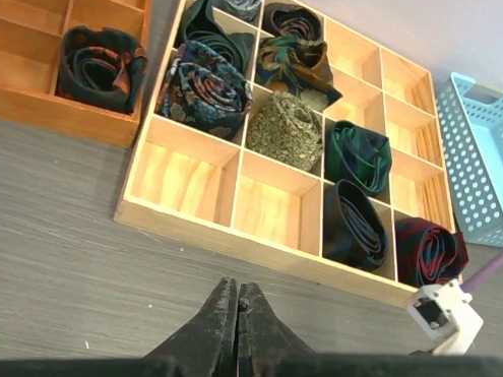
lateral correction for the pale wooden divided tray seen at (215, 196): 0.029 metres left
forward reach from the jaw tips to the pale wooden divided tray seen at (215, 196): 0.284 metres
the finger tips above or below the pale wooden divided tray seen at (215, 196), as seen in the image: below
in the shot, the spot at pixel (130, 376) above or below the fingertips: below
